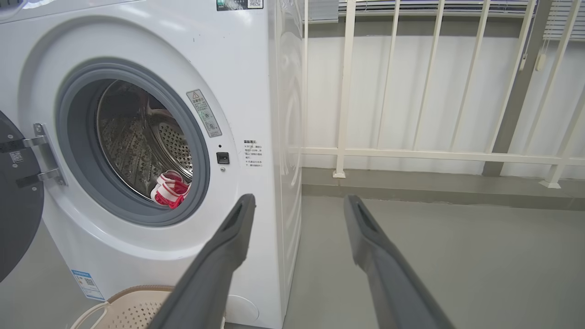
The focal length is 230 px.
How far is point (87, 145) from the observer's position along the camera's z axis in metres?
0.506

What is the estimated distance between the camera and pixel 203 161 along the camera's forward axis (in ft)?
1.388

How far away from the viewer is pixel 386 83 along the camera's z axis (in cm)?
117.2

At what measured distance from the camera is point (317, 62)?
1210mm

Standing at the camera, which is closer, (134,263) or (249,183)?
(249,183)

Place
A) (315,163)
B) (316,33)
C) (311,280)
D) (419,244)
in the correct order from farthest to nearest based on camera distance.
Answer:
(315,163), (316,33), (419,244), (311,280)

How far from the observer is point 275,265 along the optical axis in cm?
47.5

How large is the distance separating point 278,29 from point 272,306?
22.31 inches

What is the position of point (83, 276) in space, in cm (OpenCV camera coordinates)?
(-57.8, 26.2, 60.7)

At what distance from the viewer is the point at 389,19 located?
3.636 ft

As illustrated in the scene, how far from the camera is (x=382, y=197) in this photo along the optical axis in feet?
4.021

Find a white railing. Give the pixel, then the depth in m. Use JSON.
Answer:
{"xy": [411, 152], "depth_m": 1.254}

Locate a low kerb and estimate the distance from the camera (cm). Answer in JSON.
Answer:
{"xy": [434, 185], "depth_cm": 122.6}

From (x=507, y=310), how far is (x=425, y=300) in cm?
86.8

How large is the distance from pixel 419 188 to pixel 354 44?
0.843m

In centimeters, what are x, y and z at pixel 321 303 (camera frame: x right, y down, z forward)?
(9.0, 35.7, 65.7)

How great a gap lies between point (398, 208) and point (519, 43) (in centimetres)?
96.2

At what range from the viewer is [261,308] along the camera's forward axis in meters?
0.537

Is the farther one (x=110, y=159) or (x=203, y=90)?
(x=110, y=159)
